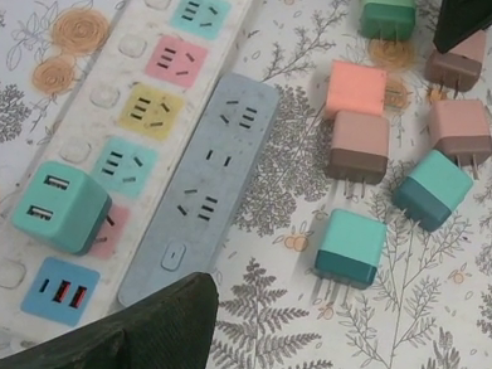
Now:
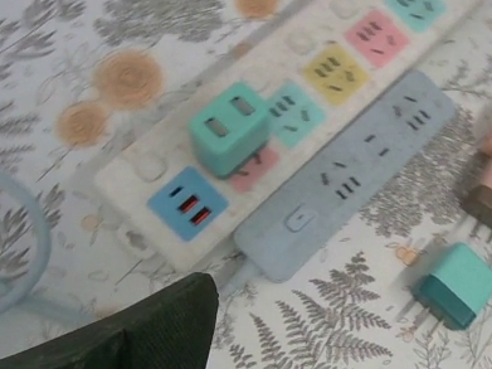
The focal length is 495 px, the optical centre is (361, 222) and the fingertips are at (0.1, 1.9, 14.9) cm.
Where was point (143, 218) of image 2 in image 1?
[23, 323]
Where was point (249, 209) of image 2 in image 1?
[122, 269]
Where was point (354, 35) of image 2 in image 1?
[154, 68]
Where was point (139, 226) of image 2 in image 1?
[21, 332]
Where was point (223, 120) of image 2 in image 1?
[41, 204]
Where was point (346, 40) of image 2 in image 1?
[148, 76]
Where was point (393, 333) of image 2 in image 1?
[313, 316]
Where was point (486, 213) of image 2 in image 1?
[350, 172]
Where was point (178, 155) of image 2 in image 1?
[31, 252]
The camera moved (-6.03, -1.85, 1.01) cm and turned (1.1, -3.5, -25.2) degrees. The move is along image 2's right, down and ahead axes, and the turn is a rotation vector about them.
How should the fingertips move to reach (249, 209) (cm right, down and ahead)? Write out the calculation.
Match in image 1: (122, 269)
Lens distortion: small
With the camera's turn undone = (122, 269) rotated by (-1.1, 3.5, 25.2) degrees = (158, 180)
Shift in x = 158 - 249 = -91 px
Pixels from centre = 158 - 361 = -203 px
Depth = (focal length * move right - pixels from centre * move ahead) / shift = (495 * (-6.03) - (-203) * 1.01) / (-91) = (-2984.85 - (-205.03)) / (-91) = -2779.82 / (-91) = 30.5 cm
Right of the camera = (x - centre x) * depth / focal length = (249 - 361) * 30.5 / 495 = -6.9 cm
Down from the camera = (y - centre y) * depth / focal length = (209 - 222) * 30.5 / 495 = -0.8 cm
From the fingertips = (right, down, depth) - fingertips = (-6.9, -0.8, 30.5) - (0.1, 1.9, 14.9) = (-7.0, -2.7, 15.6) cm
Between the fingers? no
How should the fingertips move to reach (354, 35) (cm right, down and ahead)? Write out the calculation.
Match in image 1: (154, 68)
Lens distortion: small
With the camera's turn undone = (154, 68) rotated by (-1.1, 3.5, 25.2) degrees = (269, 16)
Shift in x = 269 - 354 = -85 px
Pixels from centre = 269 - 361 = -92 px
Depth = (focal length * move right - pixels from centre * move ahead) / shift = (495 * (-6.03) - (-92) * 1.01) / (-85) = (-2984.85 - (-92.92)) / (-85) = -2891.93 / (-85) = 34.0 cm
Right of the camera = (x - centre x) * depth / focal length = (354 - 361) * 34.0 / 495 = -0.5 cm
Down from the camera = (y - centre y) * depth / focal length = (35 - 222) * 34.0 / 495 = -12.8 cm
From the fingertips = (right, down, depth) - fingertips = (-0.5, -12.8, 34.0) - (0.1, 1.9, 14.9) = (-0.6, -14.7, 19.1) cm
Between the fingers? no
